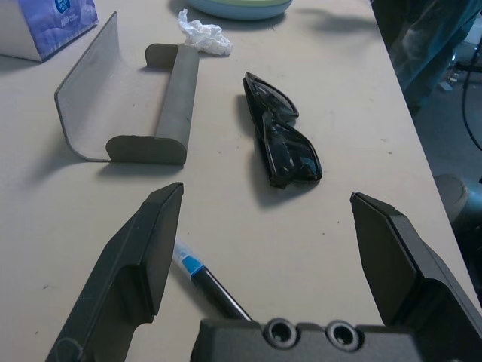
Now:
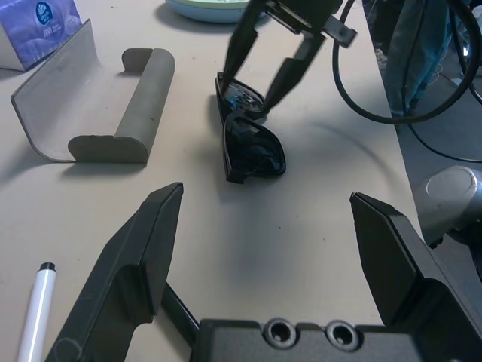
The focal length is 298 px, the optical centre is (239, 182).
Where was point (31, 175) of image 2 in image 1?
[65, 174]
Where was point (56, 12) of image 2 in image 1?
[73, 1]
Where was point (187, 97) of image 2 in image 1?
[214, 97]
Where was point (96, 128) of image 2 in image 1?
[126, 126]
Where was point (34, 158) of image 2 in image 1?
[67, 156]
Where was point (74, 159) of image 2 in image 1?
[109, 158]
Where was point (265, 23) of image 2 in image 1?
[281, 21]
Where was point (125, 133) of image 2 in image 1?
[165, 134]
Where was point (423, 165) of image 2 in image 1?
hidden
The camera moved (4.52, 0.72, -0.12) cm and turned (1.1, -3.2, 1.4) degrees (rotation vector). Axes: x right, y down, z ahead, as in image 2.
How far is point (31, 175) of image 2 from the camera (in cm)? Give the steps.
Same point in image 1: (65, 174)
Lens distortion: small
With the camera's turn undone = (65, 174) rotated by (-1.1, 3.2, -1.4) degrees = (87, 184)
Shift in x = 87 − 31 = 56 px
Pixels from centre = 87 − 239 = -152 px
Depth = (focal length × move right − pixels from centre × move ahead) / shift = (298 × 4.52 − (-152) × (-0.12)) / 56 = (1346.96 − 18.24) / 56 = 1328.72 / 56 = 23.7 cm
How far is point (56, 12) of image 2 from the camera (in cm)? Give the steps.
Same point in image 1: (73, 1)
Lens distortion: small
With the camera's turn undone = (73, 1) rotated by (-1.1, 3.2, -1.4) degrees = (92, 18)
Shift in x = 92 − 56 = 36 px
Pixels from centre = 92 − 239 = -147 px
Depth = (focal length × move right − pixels from centre × move ahead) / shift = (298 × 4.52 − (-147) × (-0.12)) / 36 = (1346.96 − 17.64) / 36 = 1329.32 / 36 = 36.9 cm
